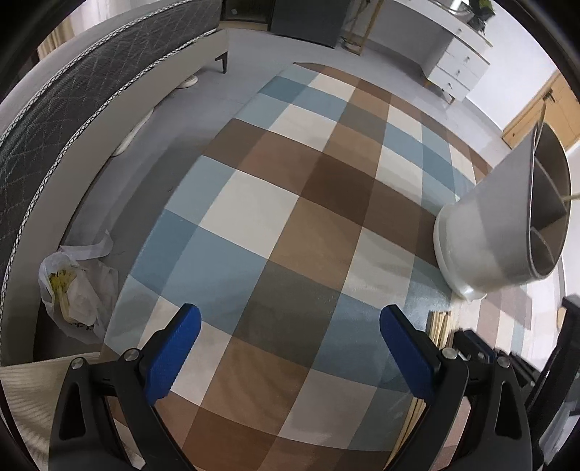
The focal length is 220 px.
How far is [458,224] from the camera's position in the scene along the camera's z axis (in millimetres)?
161

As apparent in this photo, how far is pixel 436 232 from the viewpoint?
19.1 cm

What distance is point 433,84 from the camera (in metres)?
1.133

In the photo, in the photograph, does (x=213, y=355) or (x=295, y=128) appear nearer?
(x=213, y=355)

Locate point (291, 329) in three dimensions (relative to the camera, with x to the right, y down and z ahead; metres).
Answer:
(0.002, 0.060, 0.155)

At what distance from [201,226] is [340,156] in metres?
0.155

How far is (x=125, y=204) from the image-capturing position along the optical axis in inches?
19.86

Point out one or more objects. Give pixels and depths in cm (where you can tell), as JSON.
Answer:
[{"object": "dark quilted bed", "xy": [65, 101]}, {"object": "white dresser", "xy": [456, 54]}, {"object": "holder", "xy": [497, 232]}, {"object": "chopsticks", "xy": [440, 326], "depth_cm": 17.0}, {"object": "wooden door", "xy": [536, 112]}, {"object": "plastic bag", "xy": [75, 286]}]

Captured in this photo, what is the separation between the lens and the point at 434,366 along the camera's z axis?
2.32 inches

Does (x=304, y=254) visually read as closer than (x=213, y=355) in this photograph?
No

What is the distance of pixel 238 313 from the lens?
6.02 inches

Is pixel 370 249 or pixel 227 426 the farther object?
pixel 370 249

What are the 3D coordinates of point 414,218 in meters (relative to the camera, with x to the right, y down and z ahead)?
(0.132, -0.030, 0.208)

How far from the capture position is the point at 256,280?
0.535ft

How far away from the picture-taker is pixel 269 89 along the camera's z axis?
243mm

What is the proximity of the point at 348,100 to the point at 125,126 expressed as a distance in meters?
0.570

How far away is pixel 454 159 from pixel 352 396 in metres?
0.364

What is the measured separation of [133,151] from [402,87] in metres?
1.514
